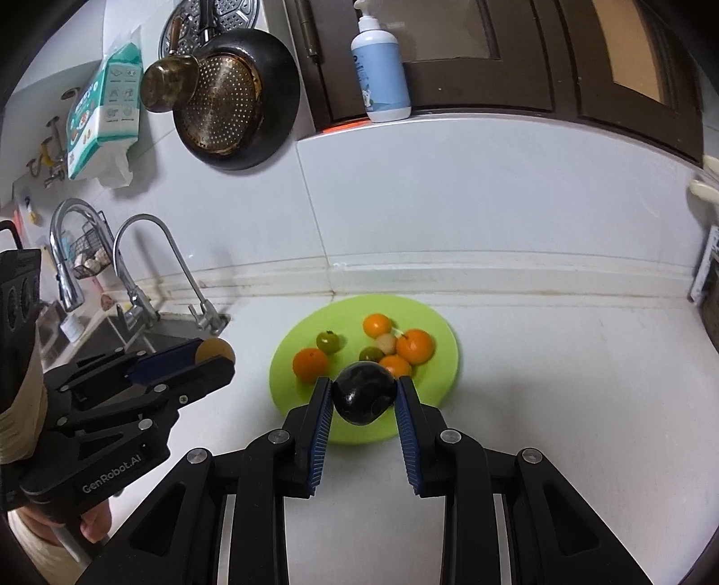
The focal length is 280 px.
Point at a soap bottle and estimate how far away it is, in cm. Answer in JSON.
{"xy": [383, 94], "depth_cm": 26.2}
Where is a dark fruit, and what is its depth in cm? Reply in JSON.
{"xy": [363, 390], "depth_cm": 11.0}
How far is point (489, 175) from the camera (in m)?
0.291
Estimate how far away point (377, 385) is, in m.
0.111
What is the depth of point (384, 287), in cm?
42.4
